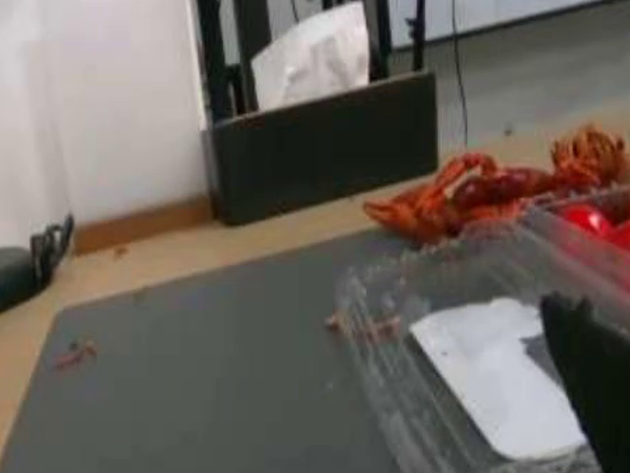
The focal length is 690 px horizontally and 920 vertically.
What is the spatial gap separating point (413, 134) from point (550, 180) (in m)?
0.246

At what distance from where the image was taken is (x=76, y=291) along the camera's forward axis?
0.570 meters

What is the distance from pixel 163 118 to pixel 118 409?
41.2 cm

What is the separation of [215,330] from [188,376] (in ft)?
0.192

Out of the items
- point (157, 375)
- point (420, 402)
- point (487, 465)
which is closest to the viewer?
point (487, 465)

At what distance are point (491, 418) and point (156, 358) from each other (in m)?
0.199

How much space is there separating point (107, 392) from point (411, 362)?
6.27 inches

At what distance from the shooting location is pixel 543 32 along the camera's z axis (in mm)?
3044

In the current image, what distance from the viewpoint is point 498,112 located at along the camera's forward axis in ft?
10.008

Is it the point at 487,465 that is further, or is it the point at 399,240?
the point at 399,240

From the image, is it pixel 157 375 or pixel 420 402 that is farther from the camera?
pixel 157 375

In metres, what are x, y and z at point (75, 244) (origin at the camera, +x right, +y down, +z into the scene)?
(-0.257, 0.006, 0.708)

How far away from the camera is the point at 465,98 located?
298.9 centimetres

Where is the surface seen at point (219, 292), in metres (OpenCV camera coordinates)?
(-0.068, 0.030, 0.483)

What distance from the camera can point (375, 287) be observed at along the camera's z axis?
1.322ft

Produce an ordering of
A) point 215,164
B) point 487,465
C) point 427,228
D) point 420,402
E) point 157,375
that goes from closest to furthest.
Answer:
point 487,465 < point 420,402 < point 157,375 < point 427,228 < point 215,164

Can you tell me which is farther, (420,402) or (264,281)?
(264,281)

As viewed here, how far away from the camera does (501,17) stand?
2.748 m

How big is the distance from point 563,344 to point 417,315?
0.243 meters

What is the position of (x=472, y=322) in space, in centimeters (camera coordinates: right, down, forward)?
(7.2, 3.1, 34.2)

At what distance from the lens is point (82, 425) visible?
1.056 feet

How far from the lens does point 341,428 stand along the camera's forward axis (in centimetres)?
28.5

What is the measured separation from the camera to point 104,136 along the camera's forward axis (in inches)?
27.50
